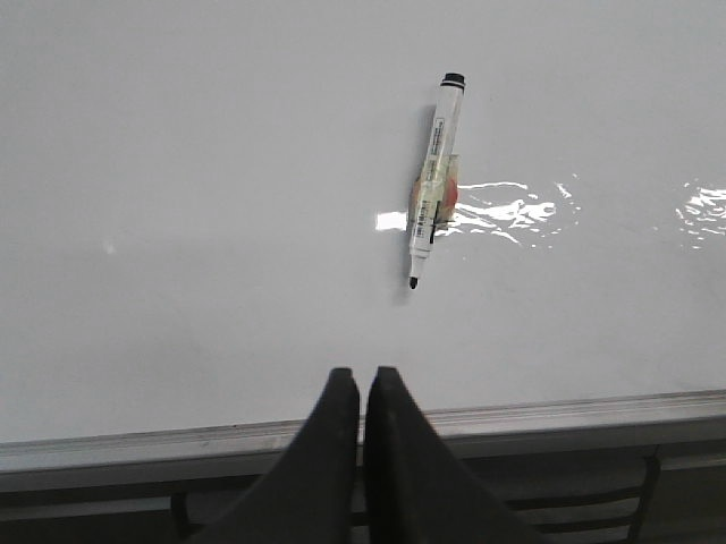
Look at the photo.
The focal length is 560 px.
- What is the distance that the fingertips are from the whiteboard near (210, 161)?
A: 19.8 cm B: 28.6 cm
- B
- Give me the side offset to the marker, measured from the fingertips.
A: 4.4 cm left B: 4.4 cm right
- B
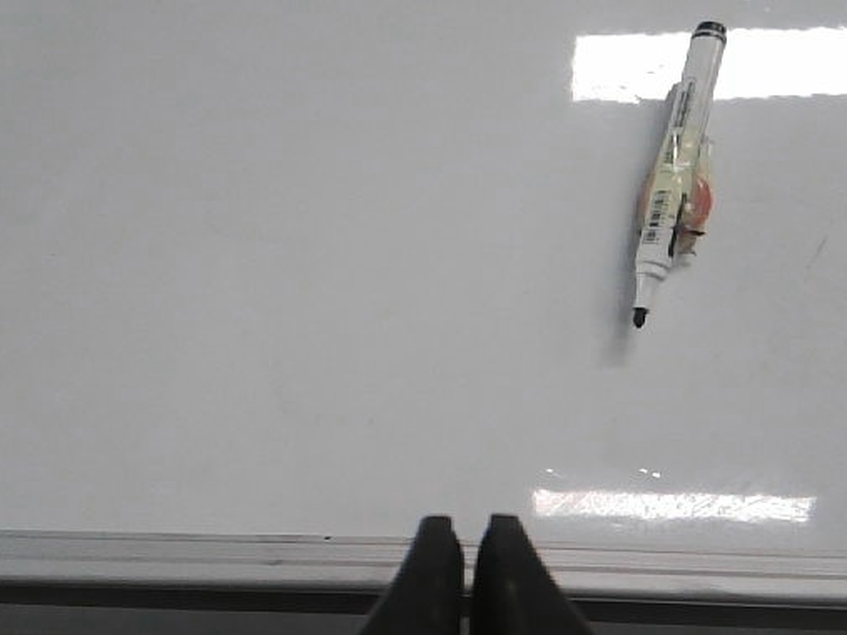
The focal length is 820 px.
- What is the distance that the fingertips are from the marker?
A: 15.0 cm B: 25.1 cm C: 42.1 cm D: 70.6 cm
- B
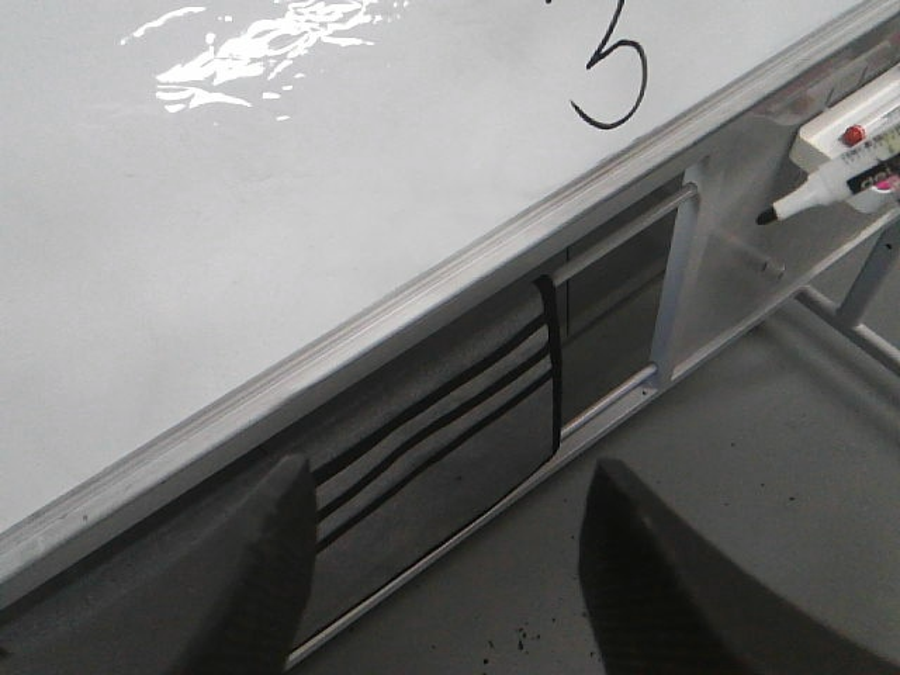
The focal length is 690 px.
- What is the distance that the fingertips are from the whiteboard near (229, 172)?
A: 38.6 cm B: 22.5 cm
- B
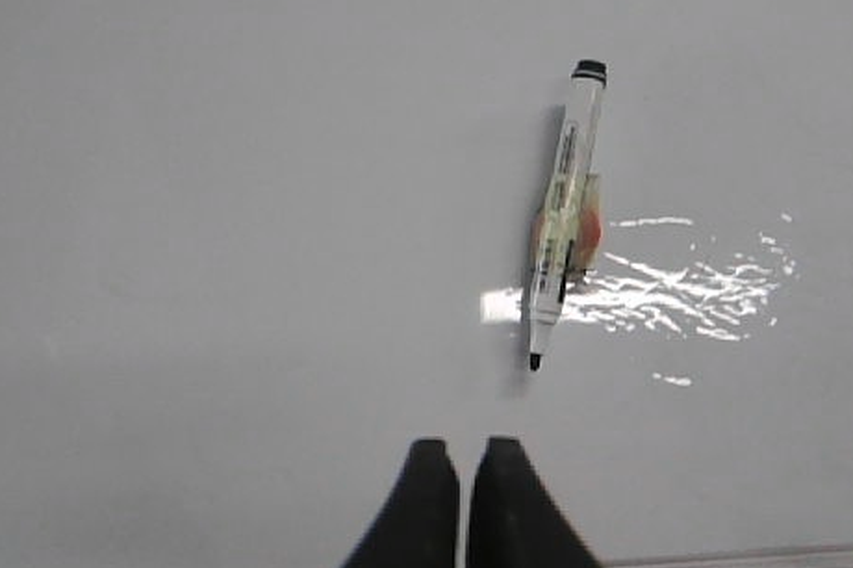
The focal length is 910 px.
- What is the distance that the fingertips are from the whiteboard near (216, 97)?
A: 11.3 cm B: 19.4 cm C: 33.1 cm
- C
